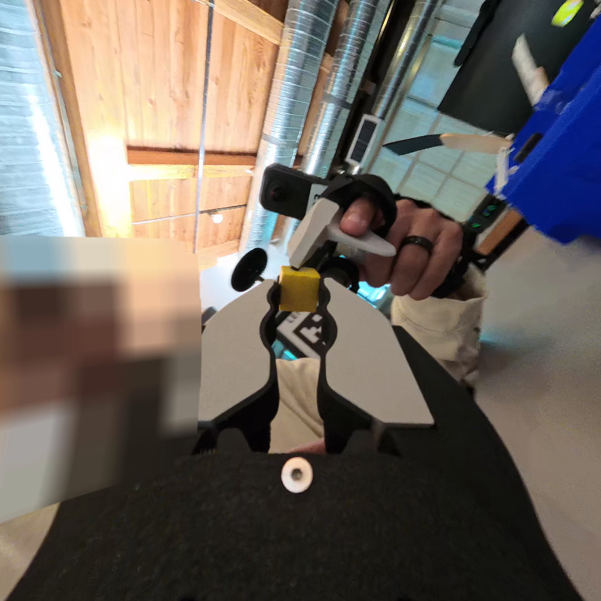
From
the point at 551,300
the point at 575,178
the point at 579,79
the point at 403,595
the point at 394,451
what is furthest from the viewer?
the point at 579,79

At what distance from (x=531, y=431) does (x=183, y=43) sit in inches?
124.28

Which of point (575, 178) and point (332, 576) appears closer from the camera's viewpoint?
point (332, 576)

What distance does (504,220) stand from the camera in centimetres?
58.7

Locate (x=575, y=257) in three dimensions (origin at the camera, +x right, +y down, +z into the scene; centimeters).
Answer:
(31.6, -4.9, 28.9)

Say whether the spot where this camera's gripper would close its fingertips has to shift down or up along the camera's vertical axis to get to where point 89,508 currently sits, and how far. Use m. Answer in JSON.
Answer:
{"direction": "down", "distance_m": 0.049}

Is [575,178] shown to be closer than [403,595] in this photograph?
No

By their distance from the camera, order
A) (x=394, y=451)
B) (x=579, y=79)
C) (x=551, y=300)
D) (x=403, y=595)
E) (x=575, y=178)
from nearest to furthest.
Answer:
(x=403, y=595) < (x=394, y=451) < (x=575, y=178) < (x=551, y=300) < (x=579, y=79)

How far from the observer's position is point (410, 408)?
6.5 cm

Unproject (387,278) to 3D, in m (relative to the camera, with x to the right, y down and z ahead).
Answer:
(0.072, -0.018, 0.209)

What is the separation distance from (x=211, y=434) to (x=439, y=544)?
5.0cm

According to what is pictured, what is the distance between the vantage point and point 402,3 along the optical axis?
3531 millimetres

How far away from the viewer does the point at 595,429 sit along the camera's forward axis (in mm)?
142

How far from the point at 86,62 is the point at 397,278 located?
224.8 centimetres

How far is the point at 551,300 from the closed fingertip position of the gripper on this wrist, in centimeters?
30.1

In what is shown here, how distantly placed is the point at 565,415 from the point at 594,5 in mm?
4201

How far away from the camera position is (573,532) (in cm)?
11.9

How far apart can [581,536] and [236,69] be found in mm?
3539

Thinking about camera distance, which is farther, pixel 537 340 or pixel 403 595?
pixel 537 340

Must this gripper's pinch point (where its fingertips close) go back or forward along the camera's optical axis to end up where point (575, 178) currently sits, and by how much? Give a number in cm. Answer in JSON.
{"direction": "forward", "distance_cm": 8.5}

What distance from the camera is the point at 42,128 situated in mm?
1226

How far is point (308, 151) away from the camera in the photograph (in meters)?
3.332

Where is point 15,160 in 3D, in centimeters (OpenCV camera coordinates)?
(-137.4, -67.5, 121.4)

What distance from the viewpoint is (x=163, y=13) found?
1894 millimetres

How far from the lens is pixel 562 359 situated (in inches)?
7.84

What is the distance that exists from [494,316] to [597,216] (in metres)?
0.183

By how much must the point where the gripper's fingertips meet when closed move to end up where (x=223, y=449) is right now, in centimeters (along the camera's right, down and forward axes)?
(-1.6, 4.3, -8.7)
